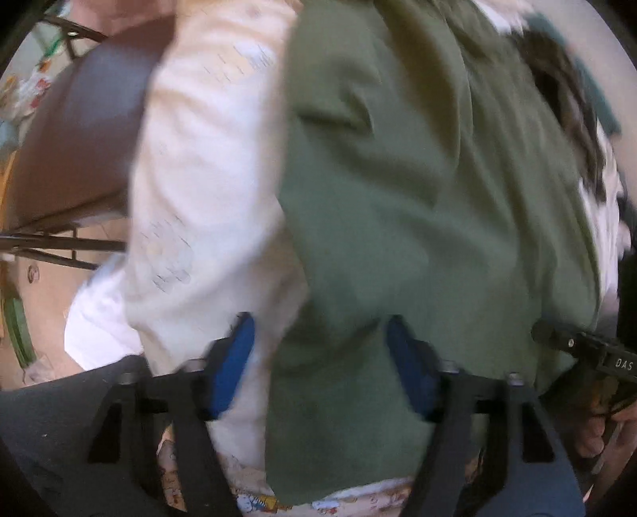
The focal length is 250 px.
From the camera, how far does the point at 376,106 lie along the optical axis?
135 mm

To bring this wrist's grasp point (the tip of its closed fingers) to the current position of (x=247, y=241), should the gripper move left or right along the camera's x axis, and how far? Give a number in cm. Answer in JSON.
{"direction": "left", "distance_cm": 4.0}

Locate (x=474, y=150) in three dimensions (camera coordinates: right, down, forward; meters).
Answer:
(0.121, -0.083, 0.152)

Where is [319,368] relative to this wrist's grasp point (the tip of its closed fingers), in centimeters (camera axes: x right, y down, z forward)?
(0.1, 3.0, 0.1)

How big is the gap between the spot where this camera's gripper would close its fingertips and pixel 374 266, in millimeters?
42

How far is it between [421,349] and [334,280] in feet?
0.179

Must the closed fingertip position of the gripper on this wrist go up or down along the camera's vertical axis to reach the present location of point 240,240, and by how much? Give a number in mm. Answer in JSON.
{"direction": "up", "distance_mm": 44}

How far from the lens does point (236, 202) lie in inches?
5.35

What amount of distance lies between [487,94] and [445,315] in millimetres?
213

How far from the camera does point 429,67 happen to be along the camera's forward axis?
0.133 m

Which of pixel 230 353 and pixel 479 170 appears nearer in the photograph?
pixel 230 353

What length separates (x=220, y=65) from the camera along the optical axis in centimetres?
14.2

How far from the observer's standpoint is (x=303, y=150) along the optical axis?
0.433 feet

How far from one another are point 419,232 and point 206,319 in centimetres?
13.8

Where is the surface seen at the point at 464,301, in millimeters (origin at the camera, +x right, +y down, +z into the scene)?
(100, 31, 147)

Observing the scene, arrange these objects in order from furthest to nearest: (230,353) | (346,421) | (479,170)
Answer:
(479,170) > (346,421) > (230,353)

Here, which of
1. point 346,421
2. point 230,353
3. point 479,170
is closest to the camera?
point 230,353

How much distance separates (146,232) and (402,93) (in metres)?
0.199

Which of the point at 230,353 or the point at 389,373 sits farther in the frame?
the point at 389,373

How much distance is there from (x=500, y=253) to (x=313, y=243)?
14.7cm

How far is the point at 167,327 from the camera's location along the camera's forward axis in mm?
123

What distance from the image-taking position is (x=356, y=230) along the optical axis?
13.0 centimetres

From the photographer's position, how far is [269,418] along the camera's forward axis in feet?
0.410

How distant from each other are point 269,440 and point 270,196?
15.1cm

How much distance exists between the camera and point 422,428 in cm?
13.2

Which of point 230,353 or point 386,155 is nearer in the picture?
point 230,353

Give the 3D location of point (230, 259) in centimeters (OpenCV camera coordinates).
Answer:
(-5.0, 0.2, 13.2)
